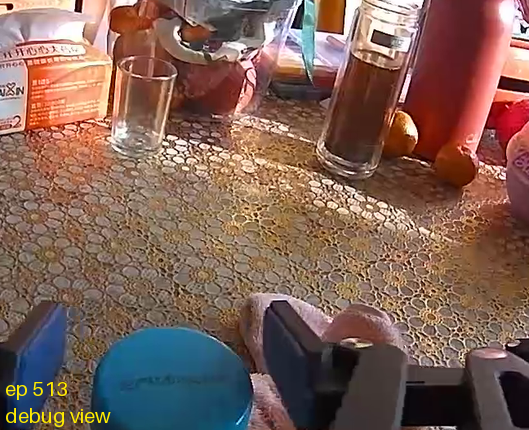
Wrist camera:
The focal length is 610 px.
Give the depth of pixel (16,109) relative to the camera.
50.0 centimetres
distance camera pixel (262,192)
53.7 centimetres
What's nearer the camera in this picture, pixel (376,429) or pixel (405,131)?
Pixel (376,429)
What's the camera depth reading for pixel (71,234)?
42.4 centimetres
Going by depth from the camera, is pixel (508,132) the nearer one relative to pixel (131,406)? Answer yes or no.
No
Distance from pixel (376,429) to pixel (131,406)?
5.5 centimetres
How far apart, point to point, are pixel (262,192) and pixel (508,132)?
38.8 centimetres
